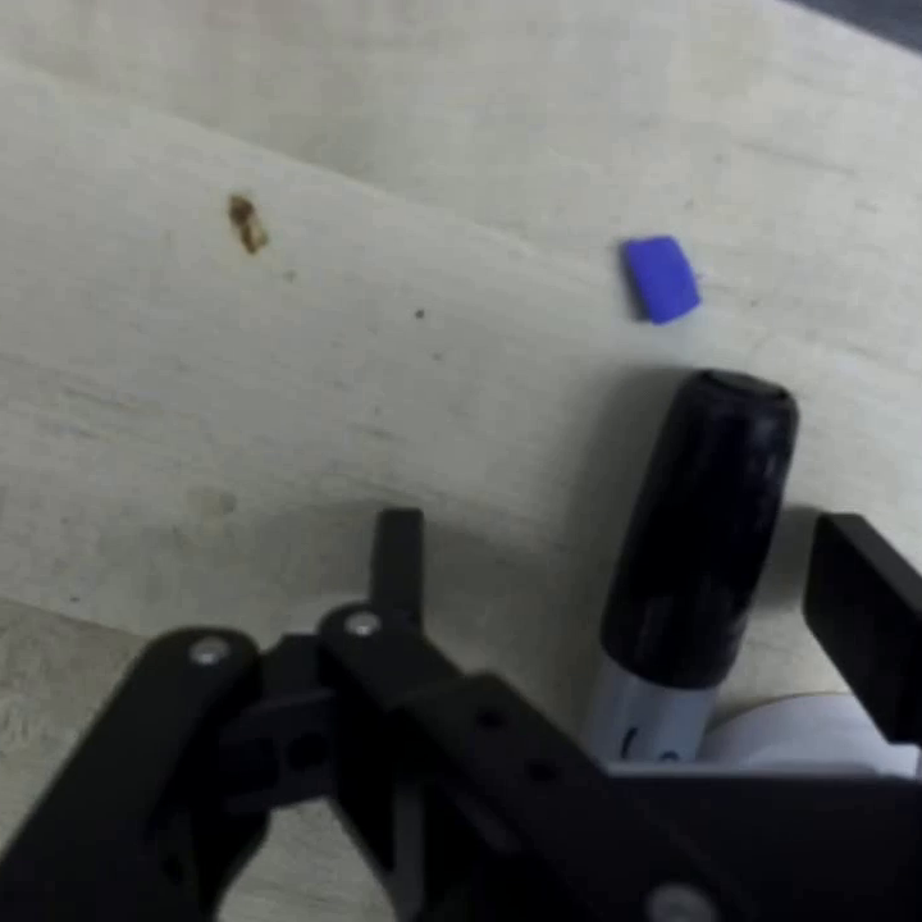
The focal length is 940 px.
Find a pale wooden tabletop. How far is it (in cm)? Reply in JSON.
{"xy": [9, 320], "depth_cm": 15.3}
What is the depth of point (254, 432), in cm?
16.0
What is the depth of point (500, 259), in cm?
15.0
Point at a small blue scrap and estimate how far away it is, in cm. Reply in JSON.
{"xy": [662, 279], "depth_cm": 14.9}
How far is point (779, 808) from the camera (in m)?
0.09
